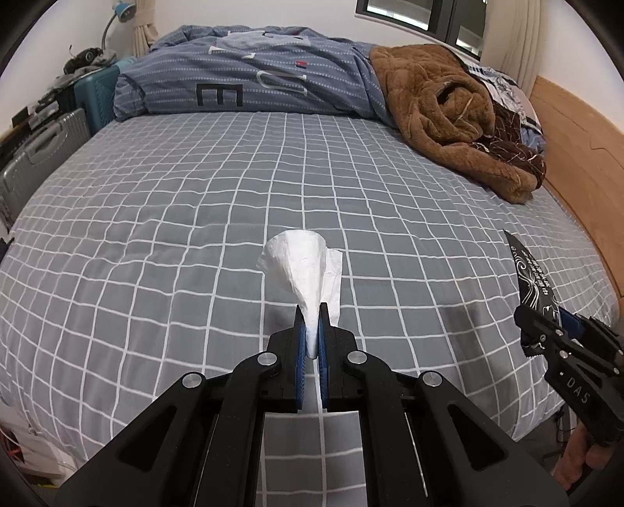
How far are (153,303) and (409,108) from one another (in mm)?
777

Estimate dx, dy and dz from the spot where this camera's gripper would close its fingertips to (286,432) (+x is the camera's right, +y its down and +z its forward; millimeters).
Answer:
(-18, 104, 20)

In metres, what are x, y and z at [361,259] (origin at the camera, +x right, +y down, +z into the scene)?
(0.062, 0.003, 0.285)

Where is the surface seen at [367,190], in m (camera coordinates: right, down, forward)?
(0.097, -0.111, 0.388)

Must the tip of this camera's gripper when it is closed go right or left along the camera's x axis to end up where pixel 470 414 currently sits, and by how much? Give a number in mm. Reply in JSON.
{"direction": "right", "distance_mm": 42}

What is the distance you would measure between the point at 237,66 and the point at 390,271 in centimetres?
72.2

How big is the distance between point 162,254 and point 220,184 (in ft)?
0.51

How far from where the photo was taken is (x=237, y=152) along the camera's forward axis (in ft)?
1.44

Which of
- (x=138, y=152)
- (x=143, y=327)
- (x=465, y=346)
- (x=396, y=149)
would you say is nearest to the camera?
(x=143, y=327)

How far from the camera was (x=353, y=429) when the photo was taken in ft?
0.52

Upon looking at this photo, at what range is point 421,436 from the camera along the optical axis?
47 mm

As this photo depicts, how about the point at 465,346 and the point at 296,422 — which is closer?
the point at 296,422

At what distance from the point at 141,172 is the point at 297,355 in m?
0.48

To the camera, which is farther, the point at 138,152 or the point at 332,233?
the point at 138,152

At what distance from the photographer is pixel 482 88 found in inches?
19.12

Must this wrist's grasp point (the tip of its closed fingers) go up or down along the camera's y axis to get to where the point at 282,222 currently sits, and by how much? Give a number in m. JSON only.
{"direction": "up", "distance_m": 0.079}

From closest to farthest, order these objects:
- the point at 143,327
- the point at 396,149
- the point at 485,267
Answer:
the point at 143,327, the point at 485,267, the point at 396,149

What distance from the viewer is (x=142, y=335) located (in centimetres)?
18.1

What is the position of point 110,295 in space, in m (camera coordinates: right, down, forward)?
(-0.223, 0.044, 0.198)

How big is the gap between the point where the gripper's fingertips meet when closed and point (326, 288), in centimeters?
1.9

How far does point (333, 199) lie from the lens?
0.36 meters

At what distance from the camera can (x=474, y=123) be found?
0.53 metres

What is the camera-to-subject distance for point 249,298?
23.0cm

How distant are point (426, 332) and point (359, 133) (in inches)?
22.57

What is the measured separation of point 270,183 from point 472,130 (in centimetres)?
64.8

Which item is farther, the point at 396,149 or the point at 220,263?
the point at 396,149

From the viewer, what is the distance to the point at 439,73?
0.54 metres
